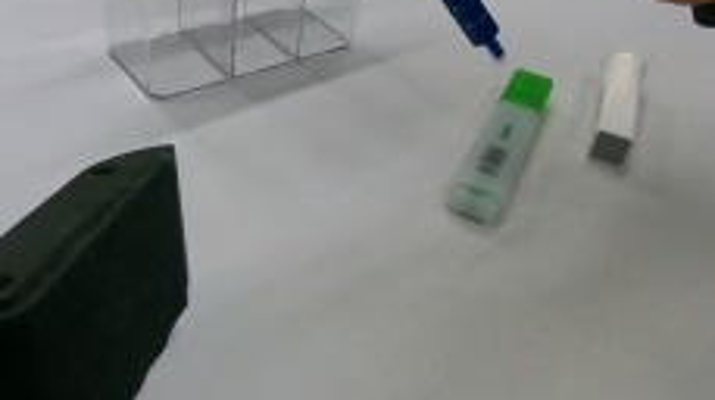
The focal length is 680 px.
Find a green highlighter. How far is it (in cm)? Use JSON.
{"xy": [488, 173], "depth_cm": 30.4}
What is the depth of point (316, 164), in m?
0.313
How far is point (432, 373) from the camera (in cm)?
23.2
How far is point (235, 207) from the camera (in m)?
0.280
